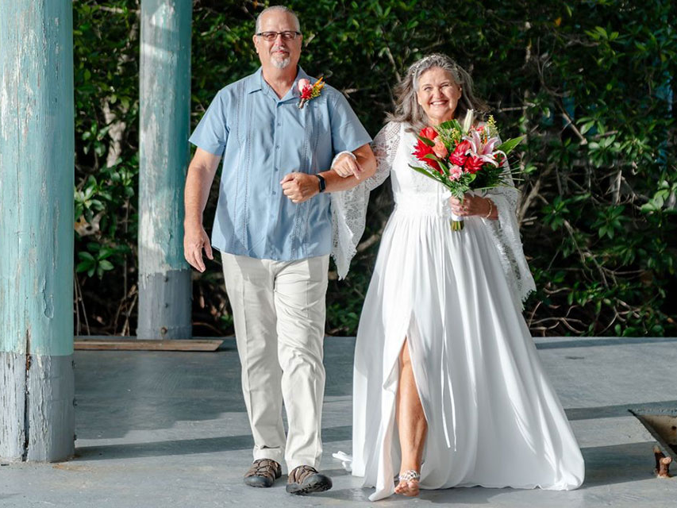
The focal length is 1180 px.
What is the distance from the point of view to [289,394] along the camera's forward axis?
16.1 ft

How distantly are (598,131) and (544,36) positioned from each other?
3.00 ft

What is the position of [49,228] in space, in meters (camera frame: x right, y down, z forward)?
(-1.23, -0.11, 5.03)

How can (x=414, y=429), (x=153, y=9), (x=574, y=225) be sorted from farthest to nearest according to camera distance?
(x=574, y=225) → (x=153, y=9) → (x=414, y=429)

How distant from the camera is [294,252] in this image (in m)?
4.86

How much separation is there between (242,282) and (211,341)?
343 centimetres

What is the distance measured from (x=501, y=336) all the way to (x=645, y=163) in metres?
4.78

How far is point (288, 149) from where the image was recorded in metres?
4.86

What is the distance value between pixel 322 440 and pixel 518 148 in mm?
4387

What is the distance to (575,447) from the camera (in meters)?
4.94

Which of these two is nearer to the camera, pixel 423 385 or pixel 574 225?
pixel 423 385

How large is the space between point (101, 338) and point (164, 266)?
28.4 inches

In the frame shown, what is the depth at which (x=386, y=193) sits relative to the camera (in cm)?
1022

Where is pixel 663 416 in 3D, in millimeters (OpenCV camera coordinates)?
(1701, 850, 6181)

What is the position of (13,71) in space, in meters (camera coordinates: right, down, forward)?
(-1.37, -0.77, 4.98)

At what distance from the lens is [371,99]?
9897 millimetres

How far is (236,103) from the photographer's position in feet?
16.2

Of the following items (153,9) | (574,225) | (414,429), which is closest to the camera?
(414,429)

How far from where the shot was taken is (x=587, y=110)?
9378 mm

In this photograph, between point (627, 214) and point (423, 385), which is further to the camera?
point (627, 214)

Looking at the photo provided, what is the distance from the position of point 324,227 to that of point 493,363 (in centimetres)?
91

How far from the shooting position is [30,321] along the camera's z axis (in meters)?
5.06

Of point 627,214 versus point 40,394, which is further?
point 627,214
